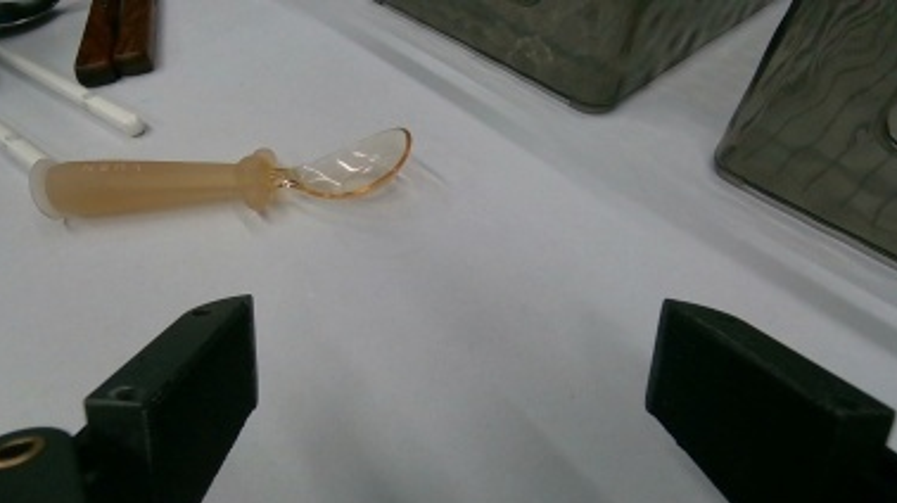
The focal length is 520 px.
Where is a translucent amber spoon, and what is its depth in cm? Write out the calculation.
Pixel: (105, 186)
Opposite edges: (34, 195), (403, 163)
Size in the image = √((403 - 34)² + (195 - 163)²) = 370 px
Real size ≈ 12.8 cm
Distance = focal length × real size / size in the image = 520 × 12.8 / 370 = 18.0 cm
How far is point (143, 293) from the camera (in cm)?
16.3
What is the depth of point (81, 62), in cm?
23.2
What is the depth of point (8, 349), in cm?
15.4
